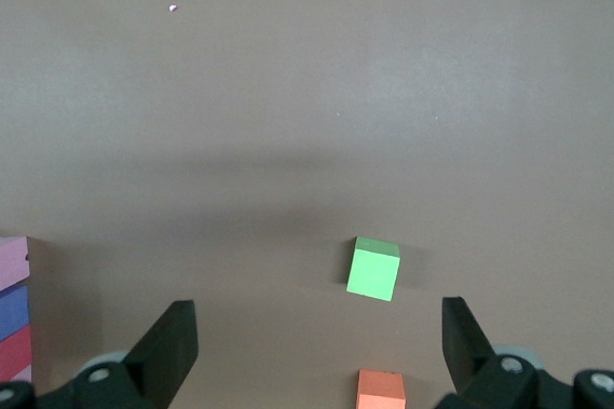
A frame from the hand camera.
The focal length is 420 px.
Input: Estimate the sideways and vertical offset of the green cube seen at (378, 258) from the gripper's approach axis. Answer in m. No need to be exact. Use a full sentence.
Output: The alignment correction needed for the green cube seen at (378, 258) in the tool frame is 0.05 m to the right and 0.12 m down.
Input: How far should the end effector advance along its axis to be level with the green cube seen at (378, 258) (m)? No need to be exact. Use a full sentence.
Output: Moving straight along its axis, the tool tip reaches the level of the green cube seen at (378, 258) after 0.37 m.
